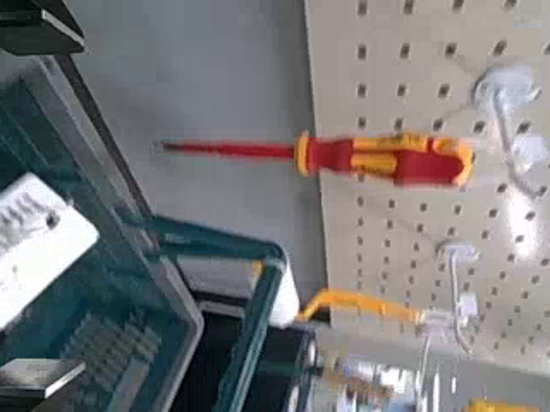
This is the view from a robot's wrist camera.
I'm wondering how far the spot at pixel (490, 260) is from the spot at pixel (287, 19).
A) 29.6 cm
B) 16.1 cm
A)
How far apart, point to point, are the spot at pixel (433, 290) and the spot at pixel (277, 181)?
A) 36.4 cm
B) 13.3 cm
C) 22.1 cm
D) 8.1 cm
C)
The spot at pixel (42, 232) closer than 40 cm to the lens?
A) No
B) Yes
B)
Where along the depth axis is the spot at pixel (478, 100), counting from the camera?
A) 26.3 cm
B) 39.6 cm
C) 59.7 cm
A)
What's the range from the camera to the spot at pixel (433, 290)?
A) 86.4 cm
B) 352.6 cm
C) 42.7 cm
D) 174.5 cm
C)
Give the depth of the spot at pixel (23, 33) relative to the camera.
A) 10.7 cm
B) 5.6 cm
A)
